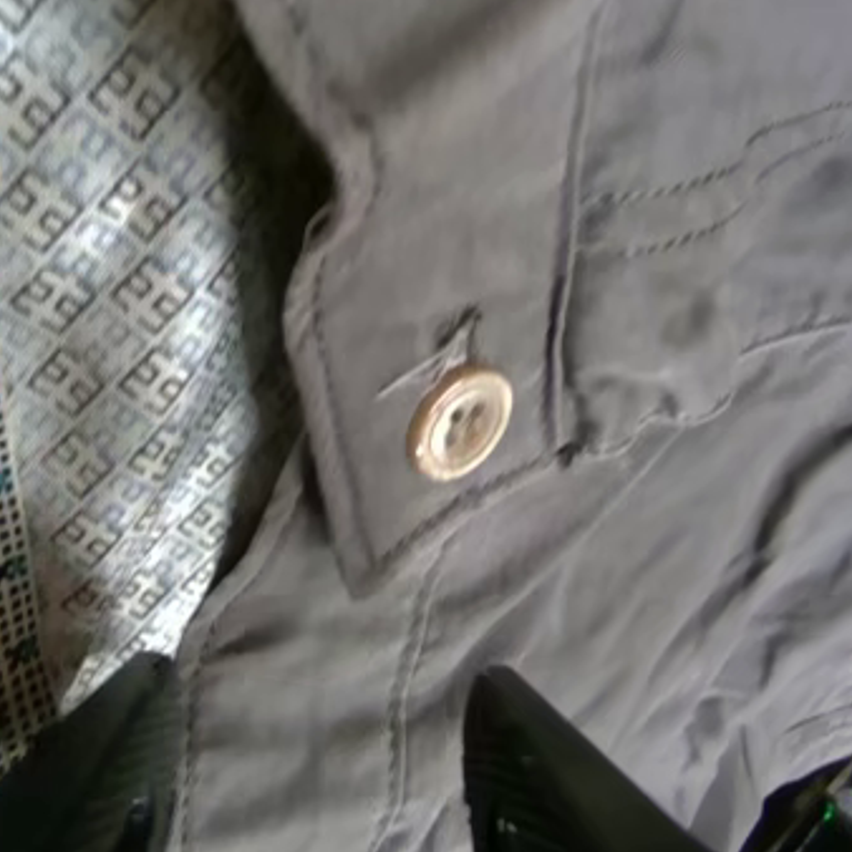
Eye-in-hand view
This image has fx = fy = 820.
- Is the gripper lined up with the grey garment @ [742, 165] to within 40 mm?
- No.
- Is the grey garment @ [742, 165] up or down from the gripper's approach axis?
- It's up.
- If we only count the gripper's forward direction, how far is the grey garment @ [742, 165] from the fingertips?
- About 48 mm along the axis.
